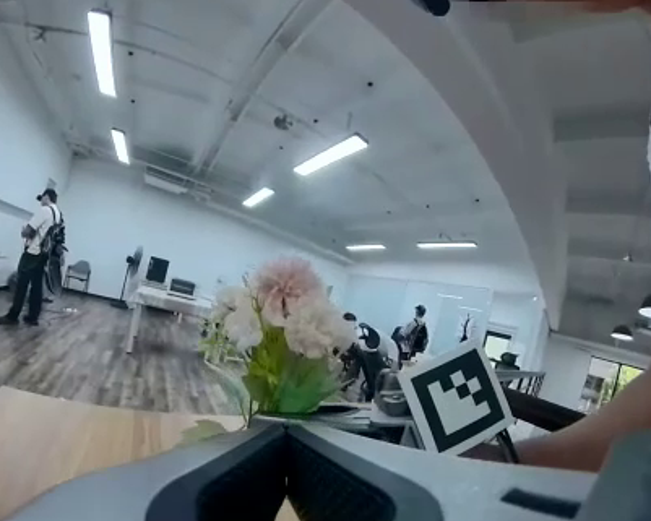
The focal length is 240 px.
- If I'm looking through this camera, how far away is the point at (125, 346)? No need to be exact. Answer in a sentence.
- The picture puts the point at (125, 346) at a depth of 2.2 metres.
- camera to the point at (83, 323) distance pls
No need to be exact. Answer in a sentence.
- From the lens, the point at (83, 323) is about 2.3 metres away.
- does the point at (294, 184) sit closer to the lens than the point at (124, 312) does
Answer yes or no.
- No
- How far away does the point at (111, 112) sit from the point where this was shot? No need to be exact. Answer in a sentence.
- The camera is separated from the point at (111, 112) by 2.9 metres.
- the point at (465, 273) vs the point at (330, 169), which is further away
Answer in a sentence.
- As for the point at (465, 273) and the point at (330, 169), the farther away is the point at (465, 273).
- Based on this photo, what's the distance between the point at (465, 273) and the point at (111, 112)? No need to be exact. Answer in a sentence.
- A straight line from the point at (465, 273) to the point at (111, 112) would be 7.4 metres long.
